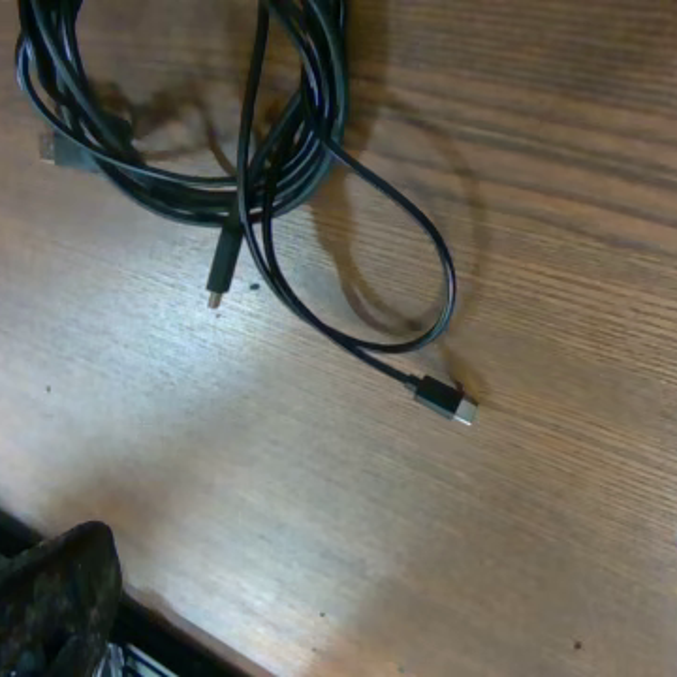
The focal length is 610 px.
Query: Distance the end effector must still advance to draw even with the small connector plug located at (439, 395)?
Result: Approx. 4.7 inches.
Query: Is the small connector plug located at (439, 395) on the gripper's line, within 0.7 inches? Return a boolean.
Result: False
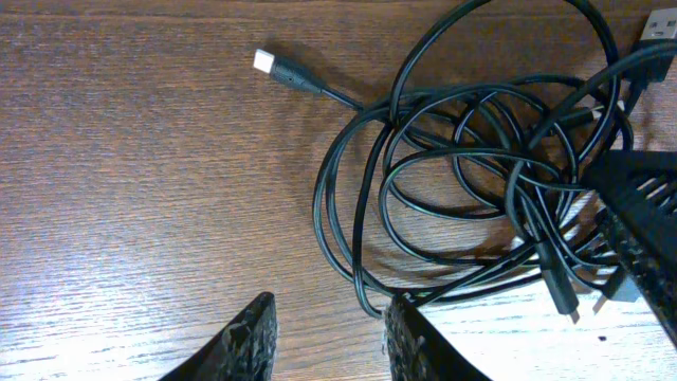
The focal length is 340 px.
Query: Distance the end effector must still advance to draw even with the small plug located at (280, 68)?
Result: Approx. 2.8 inches.
